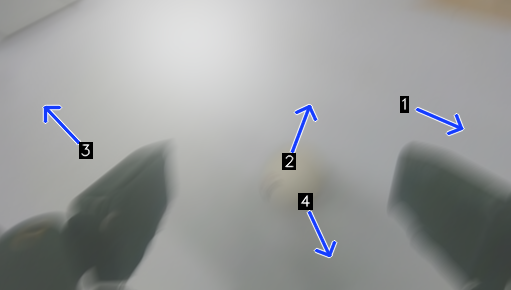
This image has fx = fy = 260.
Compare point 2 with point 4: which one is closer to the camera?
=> Point 4 is closest.
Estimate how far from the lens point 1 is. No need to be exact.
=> Depth: 21 cm.
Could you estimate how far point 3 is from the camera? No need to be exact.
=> Point 3 sits about 26 cm away.
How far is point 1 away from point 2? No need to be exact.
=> My estimate is 12 cm.
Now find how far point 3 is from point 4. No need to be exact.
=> About 29 cm, straight-line.
